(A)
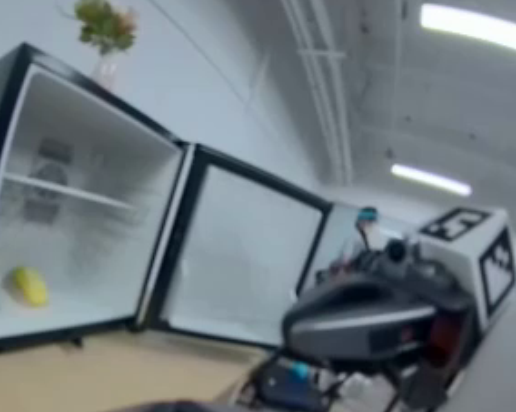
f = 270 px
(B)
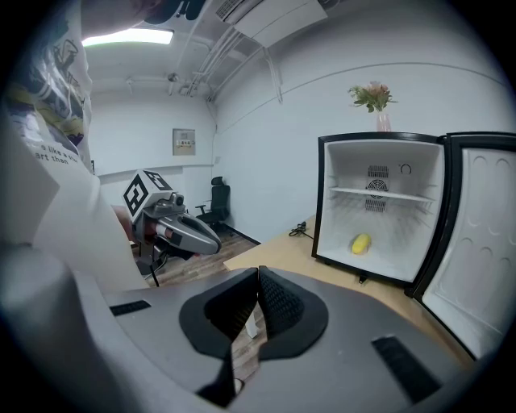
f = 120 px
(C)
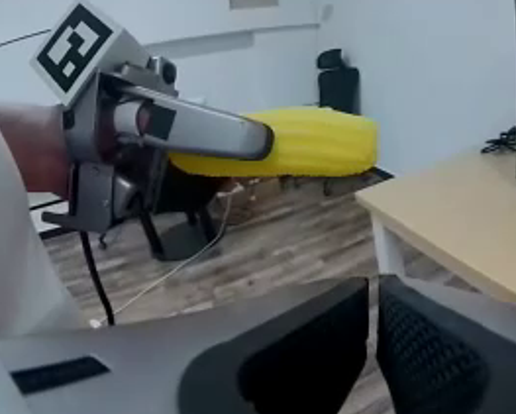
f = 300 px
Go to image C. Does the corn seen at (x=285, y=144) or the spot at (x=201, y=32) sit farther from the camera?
The spot at (x=201, y=32) is further away.

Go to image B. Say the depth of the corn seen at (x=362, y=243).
38.3 centimetres or so.

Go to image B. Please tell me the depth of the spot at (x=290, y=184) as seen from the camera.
Roughly 132.3 centimetres from the viewpoint.

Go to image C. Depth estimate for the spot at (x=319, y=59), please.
241.0 centimetres, roughly.

